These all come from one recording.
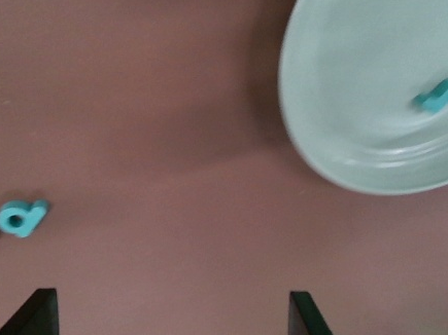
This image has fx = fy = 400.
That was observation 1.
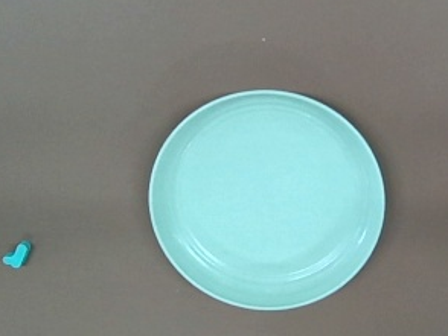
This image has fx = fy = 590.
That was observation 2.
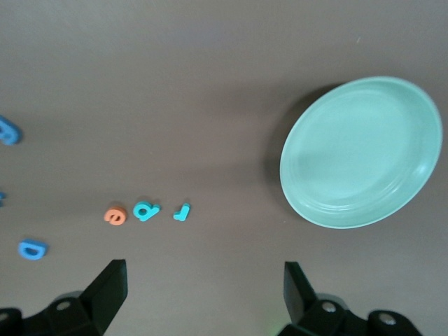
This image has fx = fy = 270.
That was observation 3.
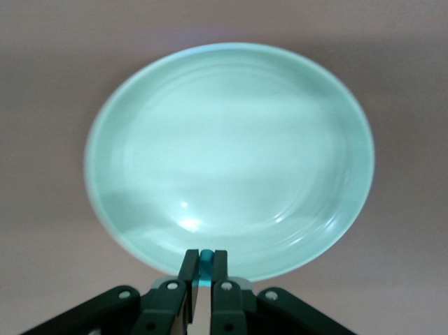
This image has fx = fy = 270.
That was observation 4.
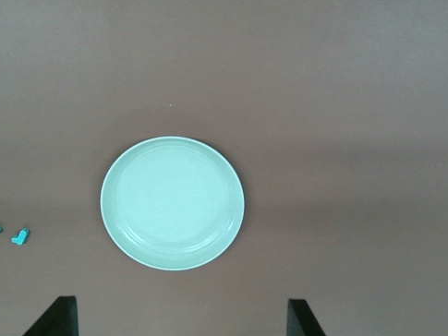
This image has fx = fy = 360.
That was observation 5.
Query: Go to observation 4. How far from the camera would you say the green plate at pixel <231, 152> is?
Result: 20.2 centimeters.
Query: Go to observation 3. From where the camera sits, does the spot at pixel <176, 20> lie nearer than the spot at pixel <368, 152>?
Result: Yes
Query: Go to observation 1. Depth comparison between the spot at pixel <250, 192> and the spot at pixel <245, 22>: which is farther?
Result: That would be the spot at pixel <250, 192>.
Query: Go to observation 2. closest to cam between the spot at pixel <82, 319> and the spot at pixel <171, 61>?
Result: The spot at pixel <171, 61> is nearer.
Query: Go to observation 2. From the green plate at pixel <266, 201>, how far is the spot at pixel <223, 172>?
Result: The distance is about 4.5 centimeters.
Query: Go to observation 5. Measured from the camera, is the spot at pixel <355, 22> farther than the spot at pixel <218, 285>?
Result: No
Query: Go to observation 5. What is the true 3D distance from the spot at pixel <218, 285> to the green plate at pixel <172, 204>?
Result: Roughly 15.3 centimeters.
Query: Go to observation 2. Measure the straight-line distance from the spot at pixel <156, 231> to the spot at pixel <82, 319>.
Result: roughly 13.5 centimeters
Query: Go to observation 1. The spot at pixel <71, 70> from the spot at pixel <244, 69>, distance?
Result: Approximately 10.1 centimeters.
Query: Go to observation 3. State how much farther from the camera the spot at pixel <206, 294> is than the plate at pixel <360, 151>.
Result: Around 9.7 centimeters deeper.
